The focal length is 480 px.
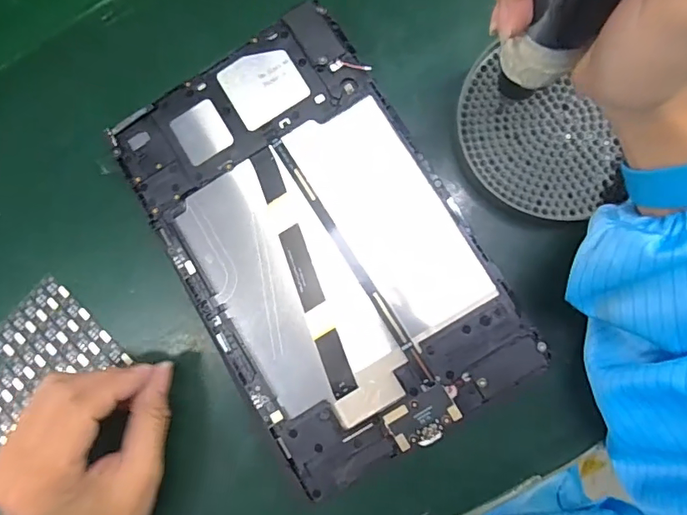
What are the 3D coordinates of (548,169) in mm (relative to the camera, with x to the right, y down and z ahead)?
(118, -51, 283)

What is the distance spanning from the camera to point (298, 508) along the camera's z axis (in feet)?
0.950

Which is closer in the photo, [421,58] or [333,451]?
[333,451]

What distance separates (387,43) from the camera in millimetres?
298

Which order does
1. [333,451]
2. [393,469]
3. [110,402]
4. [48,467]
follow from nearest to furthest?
[48,467] → [110,402] → [333,451] → [393,469]

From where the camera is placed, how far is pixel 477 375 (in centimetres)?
25.8

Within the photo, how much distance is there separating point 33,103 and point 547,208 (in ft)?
1.121

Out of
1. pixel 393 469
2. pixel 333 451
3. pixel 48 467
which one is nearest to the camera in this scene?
pixel 48 467

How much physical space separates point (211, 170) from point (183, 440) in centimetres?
16.7

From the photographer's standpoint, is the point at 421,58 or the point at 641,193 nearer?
the point at 641,193

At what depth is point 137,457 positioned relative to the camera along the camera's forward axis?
0.811 feet

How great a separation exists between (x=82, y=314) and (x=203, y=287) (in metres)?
0.094

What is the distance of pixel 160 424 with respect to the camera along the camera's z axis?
260 millimetres

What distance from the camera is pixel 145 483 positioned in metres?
0.250

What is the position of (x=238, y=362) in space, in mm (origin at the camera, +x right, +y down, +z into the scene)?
(-59, 59, 269)

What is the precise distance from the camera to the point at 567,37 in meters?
0.201

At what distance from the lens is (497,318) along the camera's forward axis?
25.9 cm

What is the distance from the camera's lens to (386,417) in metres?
0.259

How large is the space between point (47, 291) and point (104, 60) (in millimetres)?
157

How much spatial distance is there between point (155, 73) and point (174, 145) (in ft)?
0.228

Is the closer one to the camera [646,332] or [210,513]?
[646,332]

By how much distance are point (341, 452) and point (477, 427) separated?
81 mm

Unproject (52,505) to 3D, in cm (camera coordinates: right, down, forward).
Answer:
(-13.2, 11.2, 21.5)
